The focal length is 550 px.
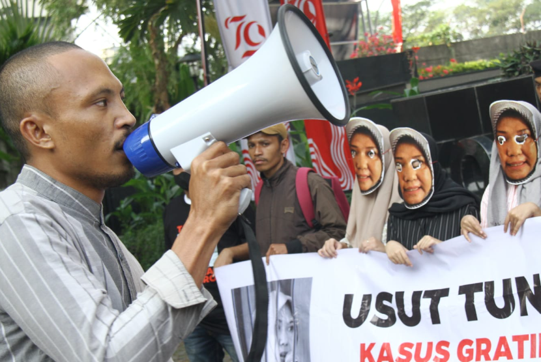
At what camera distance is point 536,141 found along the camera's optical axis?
2.87m

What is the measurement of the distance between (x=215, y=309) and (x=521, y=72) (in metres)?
5.67

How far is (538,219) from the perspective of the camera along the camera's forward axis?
7.96ft

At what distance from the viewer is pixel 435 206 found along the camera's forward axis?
3.04m

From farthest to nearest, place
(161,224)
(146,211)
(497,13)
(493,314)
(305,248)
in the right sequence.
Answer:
1. (497,13)
2. (146,211)
3. (161,224)
4. (305,248)
5. (493,314)

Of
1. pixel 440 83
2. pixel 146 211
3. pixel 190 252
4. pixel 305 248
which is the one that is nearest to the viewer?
pixel 190 252

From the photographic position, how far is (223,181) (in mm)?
1104

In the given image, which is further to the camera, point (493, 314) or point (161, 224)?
point (161, 224)

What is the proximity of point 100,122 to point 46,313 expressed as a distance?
1.42ft

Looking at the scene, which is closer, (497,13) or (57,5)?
(57,5)

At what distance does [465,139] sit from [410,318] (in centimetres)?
306

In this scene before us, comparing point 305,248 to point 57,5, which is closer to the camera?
point 305,248

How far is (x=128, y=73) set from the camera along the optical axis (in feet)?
32.7

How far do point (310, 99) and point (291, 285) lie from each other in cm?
191

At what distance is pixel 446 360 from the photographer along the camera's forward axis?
2455mm

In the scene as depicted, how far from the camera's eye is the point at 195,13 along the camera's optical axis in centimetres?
829

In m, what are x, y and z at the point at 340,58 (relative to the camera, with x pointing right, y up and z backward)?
(2.21, 3.85, -17.39)

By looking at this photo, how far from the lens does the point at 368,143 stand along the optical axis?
3.45 m

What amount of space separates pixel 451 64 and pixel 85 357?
15.2 metres

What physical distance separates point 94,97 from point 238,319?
2062mm

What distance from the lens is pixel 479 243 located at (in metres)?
2.58

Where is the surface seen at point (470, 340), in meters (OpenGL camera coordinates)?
(0.89, -0.71, -2.44)

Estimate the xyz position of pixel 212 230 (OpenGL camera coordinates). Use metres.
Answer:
(-0.11, -0.10, -1.08)
